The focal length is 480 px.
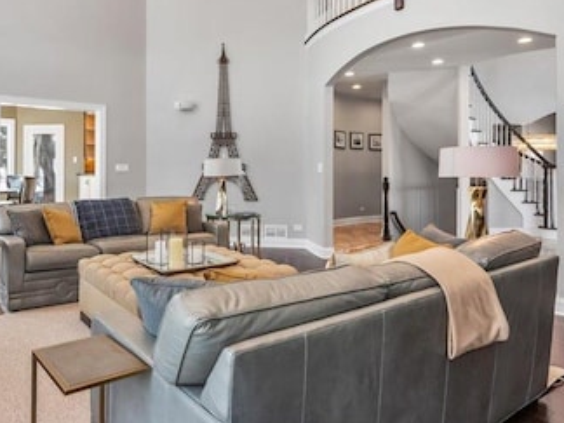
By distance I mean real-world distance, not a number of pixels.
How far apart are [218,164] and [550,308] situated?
3787 mm

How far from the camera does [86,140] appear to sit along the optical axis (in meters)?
8.26

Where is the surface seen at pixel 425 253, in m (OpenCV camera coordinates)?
(0.57, 0.16, 2.12)

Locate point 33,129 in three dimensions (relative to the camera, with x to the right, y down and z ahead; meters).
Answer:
(-4.68, -1.54, 8.45)

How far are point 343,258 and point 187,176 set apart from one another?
4722mm

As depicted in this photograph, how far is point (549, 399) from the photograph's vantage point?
2818 millimetres

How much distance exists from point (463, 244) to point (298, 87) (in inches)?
186

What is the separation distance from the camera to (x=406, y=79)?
25.0 feet

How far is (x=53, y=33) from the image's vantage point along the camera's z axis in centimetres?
600

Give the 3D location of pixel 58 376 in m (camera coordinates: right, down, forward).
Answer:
(-0.64, 0.47, 1.35)

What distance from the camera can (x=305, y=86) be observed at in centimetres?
688

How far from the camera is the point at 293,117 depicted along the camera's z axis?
6936 millimetres

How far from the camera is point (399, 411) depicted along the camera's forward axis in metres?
1.78

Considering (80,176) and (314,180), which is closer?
(314,180)

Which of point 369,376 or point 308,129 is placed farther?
point 308,129

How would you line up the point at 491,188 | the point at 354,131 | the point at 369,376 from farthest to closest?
the point at 354,131, the point at 491,188, the point at 369,376

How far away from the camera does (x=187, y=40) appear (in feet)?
22.8

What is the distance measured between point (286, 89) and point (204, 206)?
2.08m

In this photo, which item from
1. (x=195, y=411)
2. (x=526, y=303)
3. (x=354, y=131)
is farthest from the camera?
(x=354, y=131)

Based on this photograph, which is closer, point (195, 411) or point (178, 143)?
point (195, 411)

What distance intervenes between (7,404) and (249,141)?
5106 millimetres

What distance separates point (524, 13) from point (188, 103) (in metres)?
4.31

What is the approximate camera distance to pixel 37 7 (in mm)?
5821
